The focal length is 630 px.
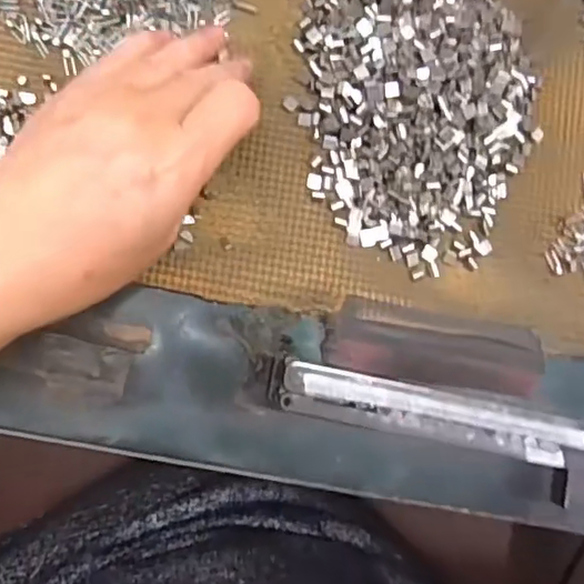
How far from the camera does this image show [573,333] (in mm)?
339

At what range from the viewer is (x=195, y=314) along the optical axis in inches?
12.02

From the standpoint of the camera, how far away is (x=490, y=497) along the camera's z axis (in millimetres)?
338

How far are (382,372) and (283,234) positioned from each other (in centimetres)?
8.0

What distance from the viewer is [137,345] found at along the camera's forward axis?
0.965 feet

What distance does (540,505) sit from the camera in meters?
0.339

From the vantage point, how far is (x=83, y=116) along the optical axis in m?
0.218

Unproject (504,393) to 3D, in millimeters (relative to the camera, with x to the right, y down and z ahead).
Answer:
(103, 47, 334)

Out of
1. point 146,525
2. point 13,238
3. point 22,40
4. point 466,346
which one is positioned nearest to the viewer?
point 13,238

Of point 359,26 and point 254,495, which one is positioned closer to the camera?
point 359,26

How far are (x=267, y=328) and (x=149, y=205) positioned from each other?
0.354ft

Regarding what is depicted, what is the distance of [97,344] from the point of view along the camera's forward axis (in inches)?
11.38

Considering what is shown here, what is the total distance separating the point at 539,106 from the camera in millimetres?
329

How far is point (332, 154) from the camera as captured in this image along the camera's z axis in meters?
0.306

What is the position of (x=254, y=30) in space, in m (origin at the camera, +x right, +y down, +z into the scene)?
(-0.019, -0.132, 0.299)

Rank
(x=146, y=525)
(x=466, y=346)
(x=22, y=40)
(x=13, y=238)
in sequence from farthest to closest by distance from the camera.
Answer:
(x=146, y=525) > (x=466, y=346) > (x=22, y=40) > (x=13, y=238)

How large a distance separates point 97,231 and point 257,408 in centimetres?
13.0

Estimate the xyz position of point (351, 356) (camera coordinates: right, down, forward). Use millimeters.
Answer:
(26, 28, 311)

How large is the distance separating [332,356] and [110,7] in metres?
0.199

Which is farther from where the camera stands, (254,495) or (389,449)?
(254,495)

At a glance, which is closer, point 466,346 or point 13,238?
point 13,238

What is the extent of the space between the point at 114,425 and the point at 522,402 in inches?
7.89

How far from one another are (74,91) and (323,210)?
131 mm
